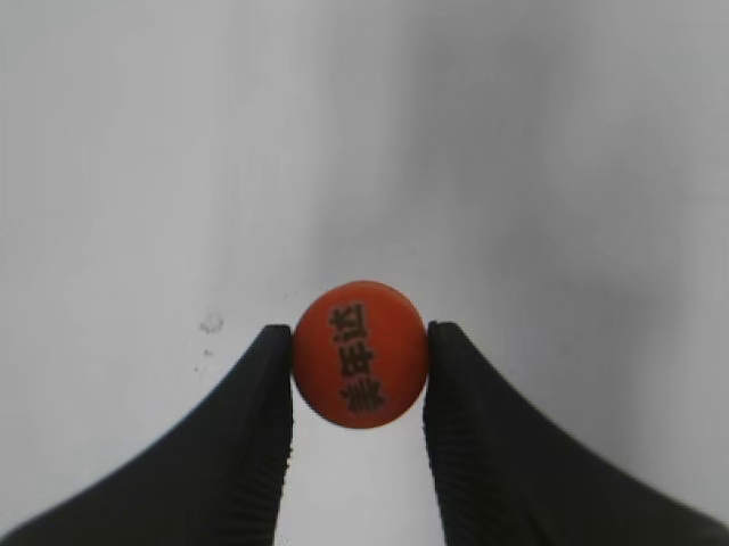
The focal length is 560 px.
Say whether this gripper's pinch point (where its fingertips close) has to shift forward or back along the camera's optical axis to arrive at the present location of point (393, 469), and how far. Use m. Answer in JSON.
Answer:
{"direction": "forward", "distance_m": 0.057}

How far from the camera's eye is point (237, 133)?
0.176 meters

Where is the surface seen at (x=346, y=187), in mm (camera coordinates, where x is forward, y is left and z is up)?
(175, 6, 20)

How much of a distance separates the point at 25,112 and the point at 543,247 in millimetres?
169

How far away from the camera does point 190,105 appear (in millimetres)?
177

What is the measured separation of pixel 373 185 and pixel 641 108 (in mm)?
83

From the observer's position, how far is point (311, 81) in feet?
0.569

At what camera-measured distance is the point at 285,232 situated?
177 mm

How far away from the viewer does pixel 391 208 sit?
17.4cm

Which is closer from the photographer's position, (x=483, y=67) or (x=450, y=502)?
(x=450, y=502)

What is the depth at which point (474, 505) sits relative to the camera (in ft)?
0.259

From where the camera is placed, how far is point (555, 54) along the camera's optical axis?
0.168 metres

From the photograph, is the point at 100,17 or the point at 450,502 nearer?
the point at 450,502

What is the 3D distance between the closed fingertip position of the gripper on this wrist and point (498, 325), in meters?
0.067

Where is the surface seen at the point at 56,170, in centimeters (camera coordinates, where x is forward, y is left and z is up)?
(18.1, 10.0, 2.6)

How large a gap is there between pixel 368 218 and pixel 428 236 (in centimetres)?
2.0

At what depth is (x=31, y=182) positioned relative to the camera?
0.182 meters

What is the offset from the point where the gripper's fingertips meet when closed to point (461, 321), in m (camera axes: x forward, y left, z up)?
(0.053, -0.031, 0.004)

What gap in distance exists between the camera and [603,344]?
172 mm

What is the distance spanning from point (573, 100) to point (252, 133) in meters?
0.098

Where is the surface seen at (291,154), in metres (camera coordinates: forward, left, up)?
(0.175, 0.024, 0.031)

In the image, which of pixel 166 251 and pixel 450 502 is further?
pixel 166 251

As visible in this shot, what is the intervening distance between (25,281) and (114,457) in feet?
0.212

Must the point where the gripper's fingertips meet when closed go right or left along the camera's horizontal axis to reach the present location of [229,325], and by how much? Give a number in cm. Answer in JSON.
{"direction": "left", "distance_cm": 4.3}

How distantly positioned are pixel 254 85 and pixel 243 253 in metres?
0.053
